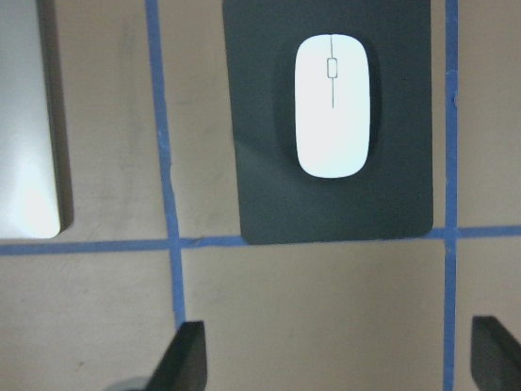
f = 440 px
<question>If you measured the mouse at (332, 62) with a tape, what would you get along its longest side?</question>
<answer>about 11.2 centimetres</answer>
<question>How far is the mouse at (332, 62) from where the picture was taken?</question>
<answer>about 33.4 centimetres</answer>
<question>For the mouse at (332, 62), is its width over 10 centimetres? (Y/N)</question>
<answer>N</answer>
